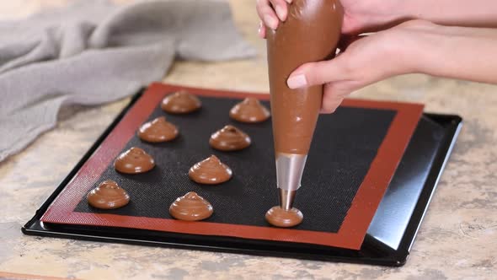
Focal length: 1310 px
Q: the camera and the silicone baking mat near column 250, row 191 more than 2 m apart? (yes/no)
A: No.
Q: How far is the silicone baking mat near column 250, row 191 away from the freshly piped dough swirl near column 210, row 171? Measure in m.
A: 0.05 m.
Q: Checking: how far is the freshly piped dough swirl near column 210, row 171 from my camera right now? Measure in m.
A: 1.32 m.
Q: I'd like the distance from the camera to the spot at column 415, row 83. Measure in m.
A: 1.64 m.
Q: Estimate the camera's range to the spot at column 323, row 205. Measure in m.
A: 1.28 m.
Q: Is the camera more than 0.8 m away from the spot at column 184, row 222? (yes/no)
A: Yes.
